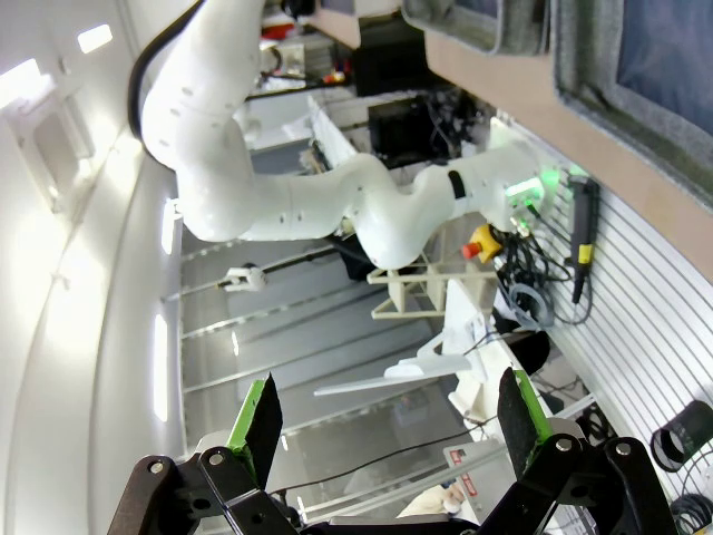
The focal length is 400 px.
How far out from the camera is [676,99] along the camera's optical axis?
27.4 cm

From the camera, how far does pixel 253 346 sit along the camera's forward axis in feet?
11.49

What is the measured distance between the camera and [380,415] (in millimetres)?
3127

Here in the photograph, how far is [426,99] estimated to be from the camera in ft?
7.87

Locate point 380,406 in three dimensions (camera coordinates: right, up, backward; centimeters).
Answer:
(23.2, -101.4, -317.1)

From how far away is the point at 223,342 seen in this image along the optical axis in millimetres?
3453

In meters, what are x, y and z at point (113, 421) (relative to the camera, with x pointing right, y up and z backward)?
(-1.367, -0.815, -1.971)

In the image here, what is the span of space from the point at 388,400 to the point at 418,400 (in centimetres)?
24.5

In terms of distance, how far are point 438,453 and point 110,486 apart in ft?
7.22

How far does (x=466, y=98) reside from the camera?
7.230 ft

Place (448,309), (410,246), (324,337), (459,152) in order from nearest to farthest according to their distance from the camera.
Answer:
(410,246) → (448,309) → (459,152) → (324,337)

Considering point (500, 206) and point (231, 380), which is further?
point (231, 380)

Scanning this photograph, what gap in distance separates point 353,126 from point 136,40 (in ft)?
13.13

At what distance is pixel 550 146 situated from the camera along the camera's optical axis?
69.7 centimetres

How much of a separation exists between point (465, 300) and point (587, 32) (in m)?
0.81

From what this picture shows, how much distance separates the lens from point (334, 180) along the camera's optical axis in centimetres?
69.3

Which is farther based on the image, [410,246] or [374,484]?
[374,484]

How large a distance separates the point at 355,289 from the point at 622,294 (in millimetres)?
3324

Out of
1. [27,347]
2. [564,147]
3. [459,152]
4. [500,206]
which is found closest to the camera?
[564,147]

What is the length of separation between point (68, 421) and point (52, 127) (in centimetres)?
190.0

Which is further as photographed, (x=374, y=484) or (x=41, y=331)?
(x=374, y=484)

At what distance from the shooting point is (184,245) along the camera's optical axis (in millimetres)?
4328

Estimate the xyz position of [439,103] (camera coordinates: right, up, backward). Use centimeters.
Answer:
(54.3, 108.9, -232.5)
